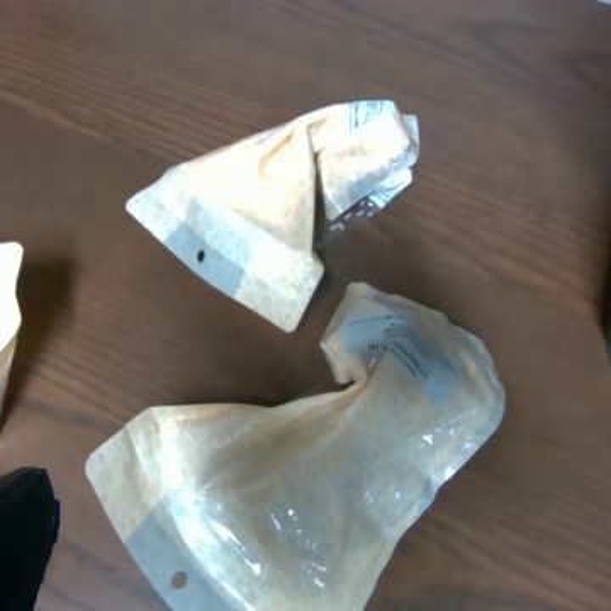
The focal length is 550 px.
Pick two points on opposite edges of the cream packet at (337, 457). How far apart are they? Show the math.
True size ≈ 21.1 cm
Edge pixels: (147, 574), (491, 364)
Size in pixels = sqrt((491 - 147)^2 + (574 - 364)^2) = 403 px
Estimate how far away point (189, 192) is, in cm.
36.1
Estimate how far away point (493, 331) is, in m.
0.356
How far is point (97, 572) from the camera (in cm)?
27.6
